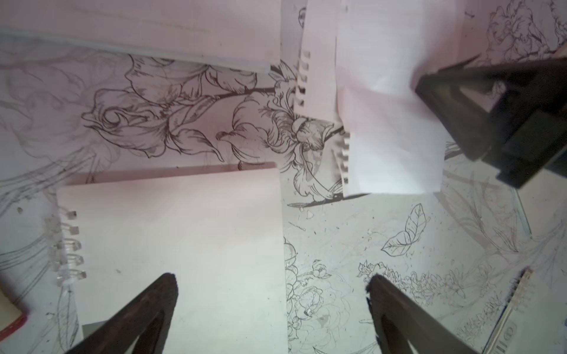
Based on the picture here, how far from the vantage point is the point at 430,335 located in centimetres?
6.5

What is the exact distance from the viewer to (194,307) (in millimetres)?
160

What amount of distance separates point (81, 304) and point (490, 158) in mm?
319

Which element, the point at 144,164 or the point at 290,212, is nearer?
the point at 144,164

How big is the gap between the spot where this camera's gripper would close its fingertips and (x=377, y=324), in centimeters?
5.0

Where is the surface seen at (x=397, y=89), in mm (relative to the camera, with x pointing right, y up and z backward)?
(121, 78, -195)

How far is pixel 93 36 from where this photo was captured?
126 millimetres

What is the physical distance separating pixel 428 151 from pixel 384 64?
0.332ft

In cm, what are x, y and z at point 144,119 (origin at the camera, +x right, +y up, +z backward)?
(-9.2, 3.6, -14.0)

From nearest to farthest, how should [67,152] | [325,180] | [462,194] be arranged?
[67,152], [325,180], [462,194]

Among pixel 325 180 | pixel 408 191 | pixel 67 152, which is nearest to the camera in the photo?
pixel 67 152

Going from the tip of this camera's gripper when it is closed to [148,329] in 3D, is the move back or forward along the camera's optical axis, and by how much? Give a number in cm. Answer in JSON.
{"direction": "back", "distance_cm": 2.0}

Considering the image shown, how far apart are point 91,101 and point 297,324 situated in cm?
23.8

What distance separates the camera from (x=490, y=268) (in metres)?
0.27

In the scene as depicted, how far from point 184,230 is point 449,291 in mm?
318

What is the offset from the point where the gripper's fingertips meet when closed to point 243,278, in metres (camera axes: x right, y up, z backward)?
(-0.027, -0.033, -0.075)

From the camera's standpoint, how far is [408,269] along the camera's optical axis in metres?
0.23

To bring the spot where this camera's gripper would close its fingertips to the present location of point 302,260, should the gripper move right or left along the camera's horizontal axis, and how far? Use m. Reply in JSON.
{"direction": "right", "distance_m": 0.026}

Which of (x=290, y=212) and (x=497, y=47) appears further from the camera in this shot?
(x=497, y=47)

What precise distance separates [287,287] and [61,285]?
0.547ft

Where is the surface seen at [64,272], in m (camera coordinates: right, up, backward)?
(-0.143, -0.063, -0.135)

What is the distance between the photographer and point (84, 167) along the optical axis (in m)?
0.13

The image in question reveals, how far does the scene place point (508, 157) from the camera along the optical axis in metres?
0.14

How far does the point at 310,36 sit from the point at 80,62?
6.52 inches

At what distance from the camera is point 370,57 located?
0.18m

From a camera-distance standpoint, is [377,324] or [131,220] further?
[131,220]

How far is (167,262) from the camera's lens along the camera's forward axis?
0.15 meters
